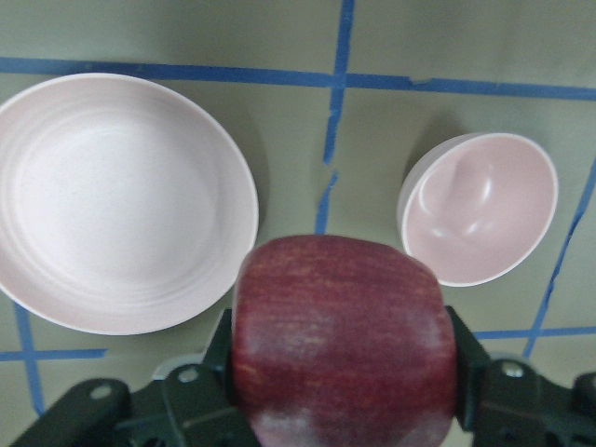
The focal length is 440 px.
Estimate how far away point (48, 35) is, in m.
0.276
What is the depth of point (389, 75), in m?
0.319
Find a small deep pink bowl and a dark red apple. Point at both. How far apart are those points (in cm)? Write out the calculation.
Small deep pink bowl: at (477, 204), depth ≈ 37.1 cm
Dark red apple: at (345, 345), depth ≈ 11.7 cm
Difference across the image ≈ 14.4 cm
Depth difference = 37.1 − 11.7 = 25.4 cm
Distance = √(difference across the image² + depth difference²) = √(14.4² + 25.4²) = 29.2 cm
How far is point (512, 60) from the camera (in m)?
0.328
